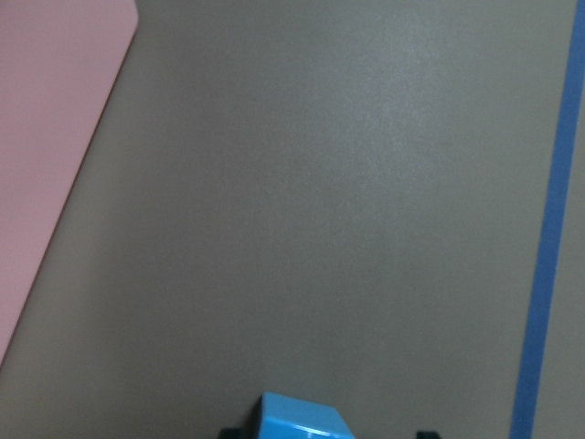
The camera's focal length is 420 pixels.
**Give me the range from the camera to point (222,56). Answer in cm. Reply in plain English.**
Relative to the camera, point (222,56) sits at a depth of 20.1 centimeters.

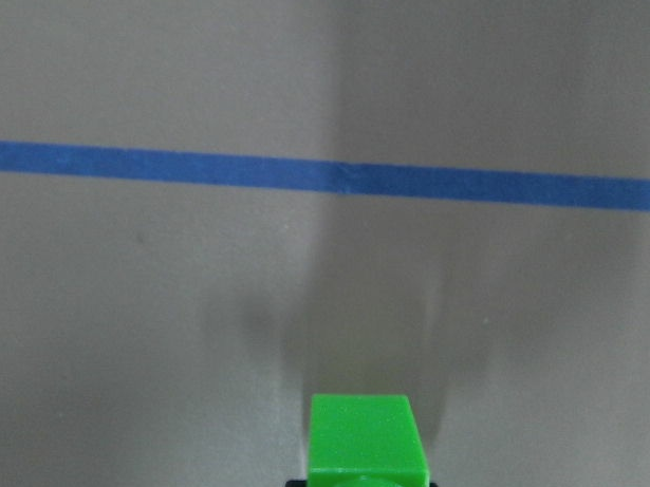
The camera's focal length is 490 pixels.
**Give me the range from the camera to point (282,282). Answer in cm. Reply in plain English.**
Relative to the camera, point (282,282) sits at a depth of 16.8 centimeters.

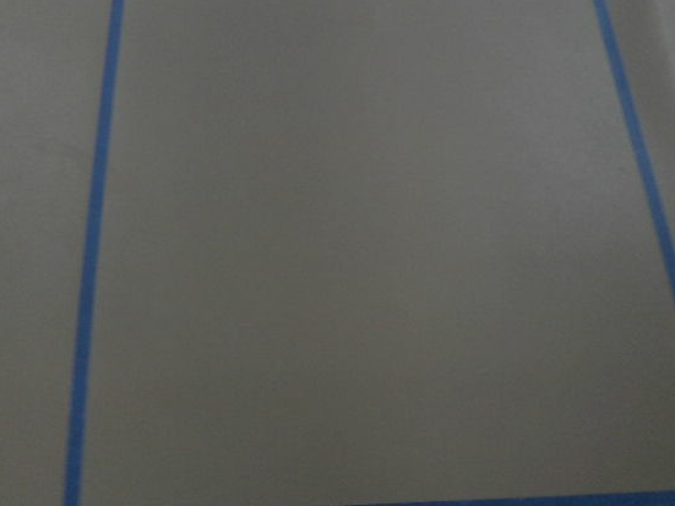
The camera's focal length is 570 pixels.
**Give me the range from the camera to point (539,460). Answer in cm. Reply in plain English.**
Relative to the camera, point (539,460) sits at a depth of 35.0 centimeters.

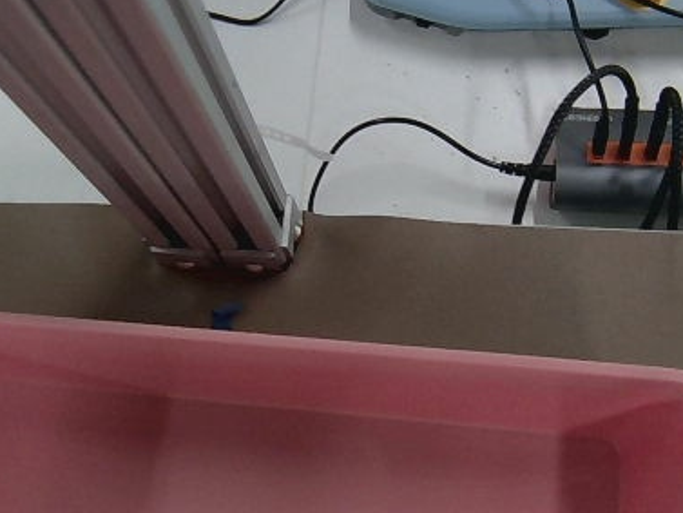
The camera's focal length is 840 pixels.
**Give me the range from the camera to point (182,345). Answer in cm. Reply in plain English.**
Relative to the camera, point (182,345) sits at a depth of 30.5 centimeters.

